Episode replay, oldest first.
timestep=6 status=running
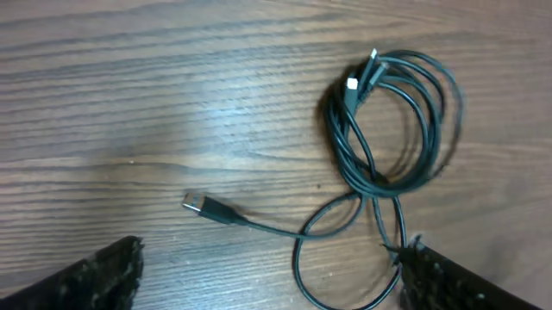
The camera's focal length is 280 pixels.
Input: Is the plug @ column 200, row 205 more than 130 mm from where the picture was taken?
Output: yes
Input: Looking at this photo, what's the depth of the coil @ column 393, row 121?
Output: 270 mm
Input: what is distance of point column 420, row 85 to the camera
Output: 264 mm
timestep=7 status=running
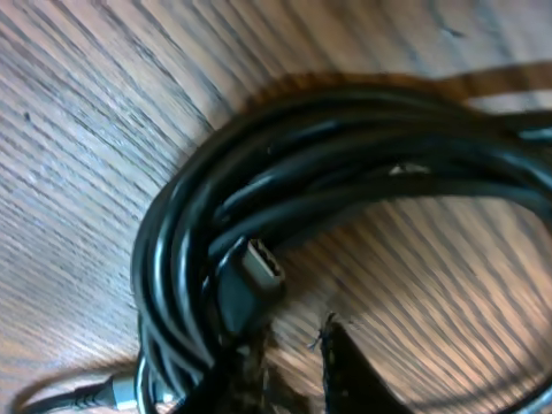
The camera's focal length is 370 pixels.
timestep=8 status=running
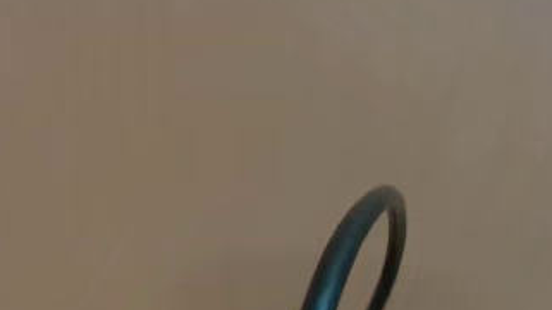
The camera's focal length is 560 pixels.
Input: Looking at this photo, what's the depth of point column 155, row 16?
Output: 261 mm
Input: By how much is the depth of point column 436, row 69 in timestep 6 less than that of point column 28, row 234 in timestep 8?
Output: 66 mm
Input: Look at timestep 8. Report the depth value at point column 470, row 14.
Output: 224 mm
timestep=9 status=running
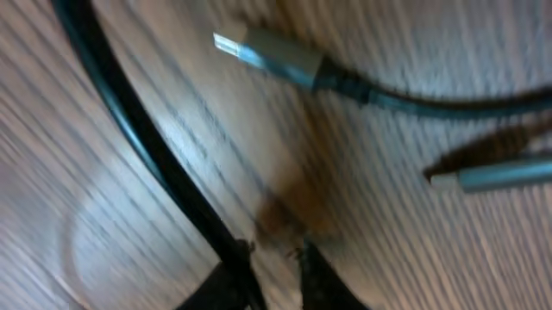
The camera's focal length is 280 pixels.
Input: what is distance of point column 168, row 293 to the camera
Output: 121 mm
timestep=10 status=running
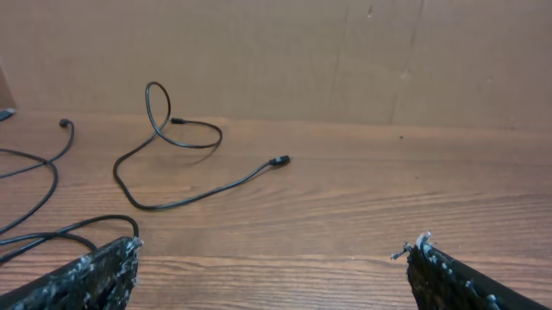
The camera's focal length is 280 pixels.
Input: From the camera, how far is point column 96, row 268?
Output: 74 mm
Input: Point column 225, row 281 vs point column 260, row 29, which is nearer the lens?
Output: point column 225, row 281
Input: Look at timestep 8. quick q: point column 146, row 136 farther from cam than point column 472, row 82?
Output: yes
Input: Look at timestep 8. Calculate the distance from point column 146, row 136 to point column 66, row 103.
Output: 46 mm
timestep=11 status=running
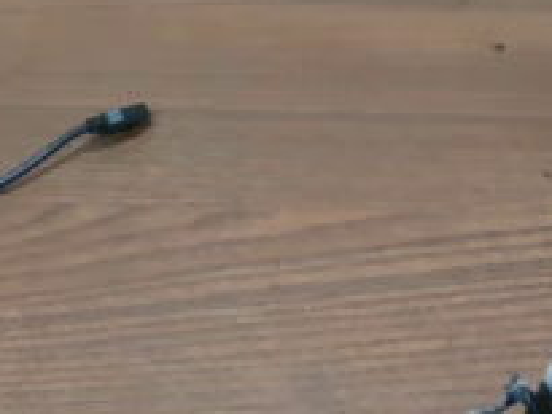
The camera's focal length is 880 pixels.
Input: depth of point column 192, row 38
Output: 555 mm
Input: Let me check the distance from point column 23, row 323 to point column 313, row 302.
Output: 119 mm
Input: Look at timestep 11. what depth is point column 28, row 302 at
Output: 342 mm
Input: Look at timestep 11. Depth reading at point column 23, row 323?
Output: 332 mm
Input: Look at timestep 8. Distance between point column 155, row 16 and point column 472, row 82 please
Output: 142 mm
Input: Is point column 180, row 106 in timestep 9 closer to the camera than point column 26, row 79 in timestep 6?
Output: yes
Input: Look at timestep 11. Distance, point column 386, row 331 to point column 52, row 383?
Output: 134 mm
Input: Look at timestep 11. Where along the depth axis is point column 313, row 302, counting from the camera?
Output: 374 mm
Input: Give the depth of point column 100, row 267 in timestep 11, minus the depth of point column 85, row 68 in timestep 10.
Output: -191 mm
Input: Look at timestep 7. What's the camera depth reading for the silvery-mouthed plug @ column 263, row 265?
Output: 79 mm
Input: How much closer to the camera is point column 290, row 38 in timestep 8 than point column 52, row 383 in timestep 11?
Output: 64 mm
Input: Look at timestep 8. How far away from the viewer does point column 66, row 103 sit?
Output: 296 mm
